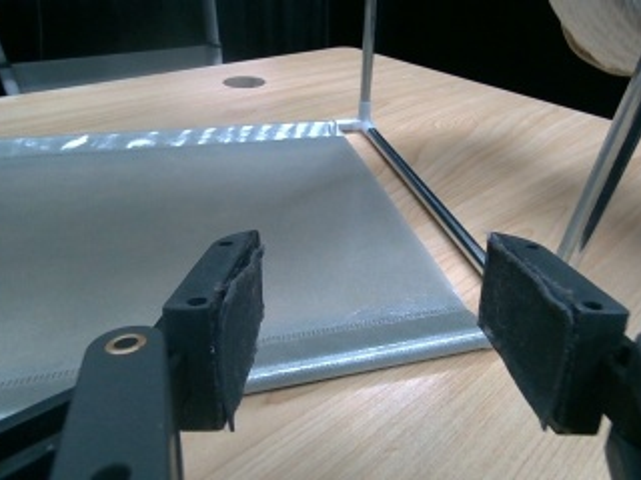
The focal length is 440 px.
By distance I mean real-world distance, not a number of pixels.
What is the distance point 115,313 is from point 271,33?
2247mm

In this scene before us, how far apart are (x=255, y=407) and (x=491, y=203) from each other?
8.72 inches

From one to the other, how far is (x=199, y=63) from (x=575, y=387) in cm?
196.9

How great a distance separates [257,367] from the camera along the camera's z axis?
18.4 centimetres

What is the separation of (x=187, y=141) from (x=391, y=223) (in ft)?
0.640

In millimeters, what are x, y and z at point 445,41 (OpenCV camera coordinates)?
(377, -600, 1296)

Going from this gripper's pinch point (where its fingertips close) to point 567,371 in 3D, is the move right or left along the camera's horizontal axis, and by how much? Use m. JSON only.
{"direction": "right", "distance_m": 0.027}

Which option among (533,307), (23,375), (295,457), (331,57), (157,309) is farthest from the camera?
(331,57)

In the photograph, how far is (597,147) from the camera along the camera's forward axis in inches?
15.78

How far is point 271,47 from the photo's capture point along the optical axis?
87.27 inches

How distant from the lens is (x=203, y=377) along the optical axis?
0.073 meters

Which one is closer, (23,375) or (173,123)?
(23,375)

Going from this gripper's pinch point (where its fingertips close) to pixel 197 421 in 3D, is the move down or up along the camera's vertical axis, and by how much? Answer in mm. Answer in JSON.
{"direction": "down", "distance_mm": 23}

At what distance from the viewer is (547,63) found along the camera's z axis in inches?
41.22

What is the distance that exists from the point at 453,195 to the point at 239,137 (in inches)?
7.40

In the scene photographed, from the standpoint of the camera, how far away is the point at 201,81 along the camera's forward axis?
52.0 cm

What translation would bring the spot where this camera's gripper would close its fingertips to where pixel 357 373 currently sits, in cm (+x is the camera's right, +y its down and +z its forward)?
(0.3, 4.9, 7.2)

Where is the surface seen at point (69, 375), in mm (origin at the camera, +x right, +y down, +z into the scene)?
(-102, 55, 179)

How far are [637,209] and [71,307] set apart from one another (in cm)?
36.7

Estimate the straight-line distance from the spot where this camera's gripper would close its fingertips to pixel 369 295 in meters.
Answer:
0.113

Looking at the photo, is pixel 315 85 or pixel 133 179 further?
pixel 315 85

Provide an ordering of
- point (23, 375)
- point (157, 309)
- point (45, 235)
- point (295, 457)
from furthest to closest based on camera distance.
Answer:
1. point (45, 235)
2. point (157, 309)
3. point (23, 375)
4. point (295, 457)

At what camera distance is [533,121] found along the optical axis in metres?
0.452

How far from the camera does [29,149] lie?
342mm

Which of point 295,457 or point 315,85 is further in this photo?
point 315,85

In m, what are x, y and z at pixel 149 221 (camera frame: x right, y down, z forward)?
(-0.106, -0.012, 0.272)

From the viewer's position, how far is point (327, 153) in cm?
36.3
